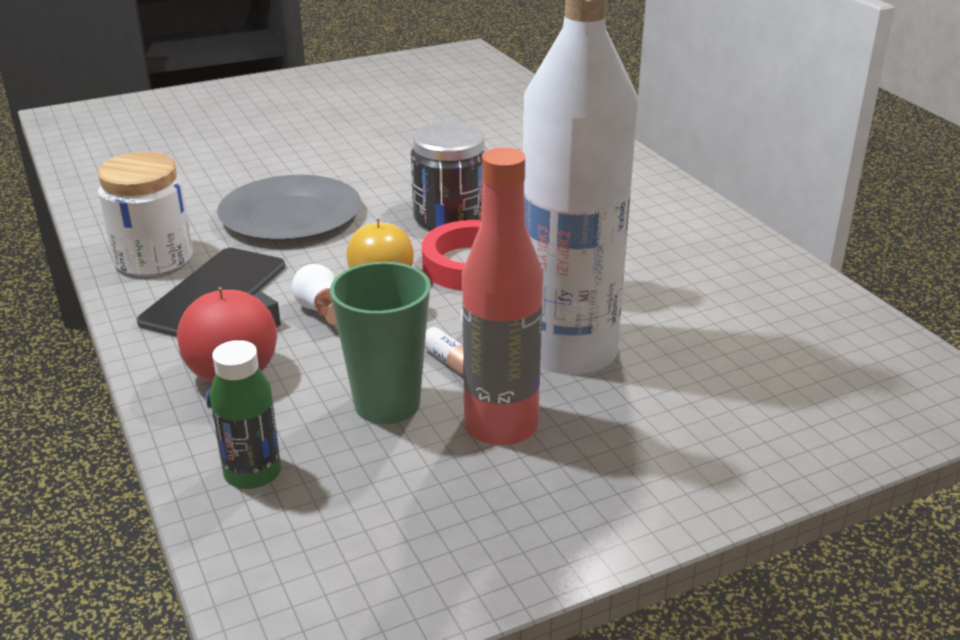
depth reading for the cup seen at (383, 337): 810 mm
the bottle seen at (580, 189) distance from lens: 829 mm
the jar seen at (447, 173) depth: 1097 mm
